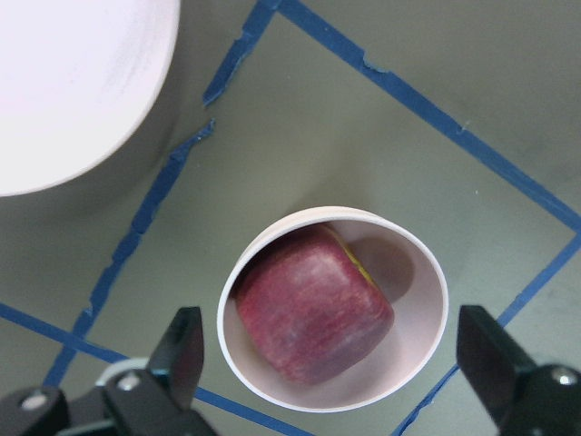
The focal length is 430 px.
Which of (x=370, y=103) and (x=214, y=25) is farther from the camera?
(x=370, y=103)

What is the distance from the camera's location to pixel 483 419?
1.070 ft

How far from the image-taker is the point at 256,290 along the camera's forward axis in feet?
0.697

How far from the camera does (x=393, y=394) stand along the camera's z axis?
1.014ft

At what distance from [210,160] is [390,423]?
23.7cm

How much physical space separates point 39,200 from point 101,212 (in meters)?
0.032

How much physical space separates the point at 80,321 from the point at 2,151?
0.110 meters

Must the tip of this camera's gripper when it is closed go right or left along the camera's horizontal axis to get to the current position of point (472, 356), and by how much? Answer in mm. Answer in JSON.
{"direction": "right", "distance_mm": 43}

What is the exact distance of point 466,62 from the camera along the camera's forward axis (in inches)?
8.97

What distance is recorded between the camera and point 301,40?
8.50 inches

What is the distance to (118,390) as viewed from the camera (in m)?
0.096

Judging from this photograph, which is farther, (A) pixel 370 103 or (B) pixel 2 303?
(B) pixel 2 303

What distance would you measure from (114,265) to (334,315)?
13.5 centimetres

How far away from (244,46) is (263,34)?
11mm

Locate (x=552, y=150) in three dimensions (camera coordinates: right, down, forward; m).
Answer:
(0.151, -0.039, 0.251)

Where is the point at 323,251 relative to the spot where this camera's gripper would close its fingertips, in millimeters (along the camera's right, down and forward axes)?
(1, -21, 51)

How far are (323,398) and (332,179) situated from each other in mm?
124

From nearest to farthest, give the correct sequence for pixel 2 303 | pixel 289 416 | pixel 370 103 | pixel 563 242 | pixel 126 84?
pixel 126 84 → pixel 370 103 → pixel 2 303 → pixel 563 242 → pixel 289 416

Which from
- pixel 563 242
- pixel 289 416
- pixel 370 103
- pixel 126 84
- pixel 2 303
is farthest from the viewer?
pixel 289 416

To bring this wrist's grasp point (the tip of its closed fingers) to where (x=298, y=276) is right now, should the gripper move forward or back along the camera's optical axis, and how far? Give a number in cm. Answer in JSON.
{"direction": "forward", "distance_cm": 4.8}

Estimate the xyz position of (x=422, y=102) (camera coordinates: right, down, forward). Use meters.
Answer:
(0.068, -0.063, 0.233)

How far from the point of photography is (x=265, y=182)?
241 mm

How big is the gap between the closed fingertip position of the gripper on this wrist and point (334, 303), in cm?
4.7

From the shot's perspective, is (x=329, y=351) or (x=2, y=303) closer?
(x=329, y=351)

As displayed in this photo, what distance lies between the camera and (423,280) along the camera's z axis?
9.25 inches

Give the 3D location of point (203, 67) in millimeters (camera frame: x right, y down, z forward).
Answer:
(-48, -75, 215)

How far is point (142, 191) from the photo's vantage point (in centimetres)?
23.6
